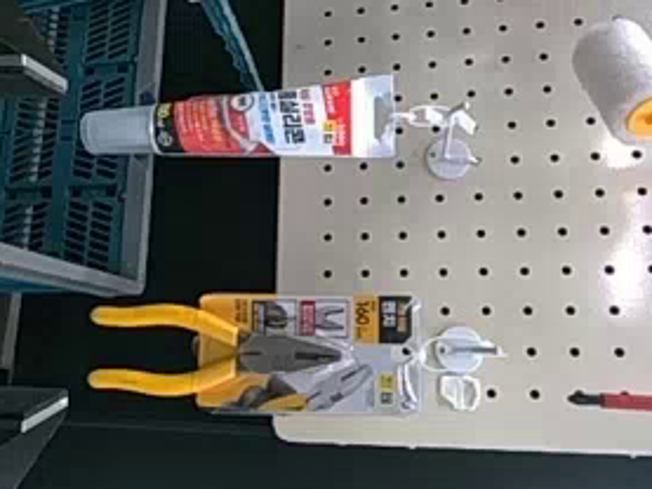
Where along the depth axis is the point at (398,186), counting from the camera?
That's 16.1 in.
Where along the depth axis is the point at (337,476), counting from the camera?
That's 16.0 in.
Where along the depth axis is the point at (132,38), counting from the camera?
That's 18.5 in.
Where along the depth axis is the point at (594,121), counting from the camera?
That's 15.9 in.
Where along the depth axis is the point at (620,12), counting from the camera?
That's 16.6 in.
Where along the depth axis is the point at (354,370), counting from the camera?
That's 12.0 in.
